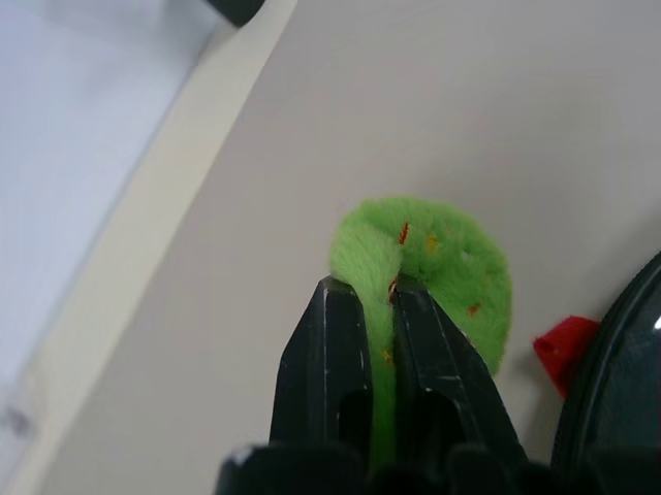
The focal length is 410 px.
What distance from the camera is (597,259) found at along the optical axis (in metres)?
0.137

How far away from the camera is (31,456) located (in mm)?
378

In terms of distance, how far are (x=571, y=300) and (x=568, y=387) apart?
0.029m

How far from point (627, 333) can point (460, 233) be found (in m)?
0.064

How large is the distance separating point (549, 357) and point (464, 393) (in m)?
0.085

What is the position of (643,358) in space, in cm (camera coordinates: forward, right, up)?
(11.4, 8.9, -3.1)

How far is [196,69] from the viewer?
0.566 meters

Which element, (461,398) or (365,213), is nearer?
(461,398)

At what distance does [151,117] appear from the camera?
51.8 centimetres

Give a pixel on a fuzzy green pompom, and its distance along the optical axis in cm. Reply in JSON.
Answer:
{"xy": [429, 274], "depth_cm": 9.7}

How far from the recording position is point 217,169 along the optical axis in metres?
0.379

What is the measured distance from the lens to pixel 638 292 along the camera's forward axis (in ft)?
0.392

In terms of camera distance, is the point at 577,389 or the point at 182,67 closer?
the point at 577,389

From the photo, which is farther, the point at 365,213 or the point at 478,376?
the point at 365,213

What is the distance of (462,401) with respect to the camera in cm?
6.0

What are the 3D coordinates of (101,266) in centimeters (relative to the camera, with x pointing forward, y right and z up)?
(48.5, -27.2, -2.2)

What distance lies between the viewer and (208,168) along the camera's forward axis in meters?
0.397
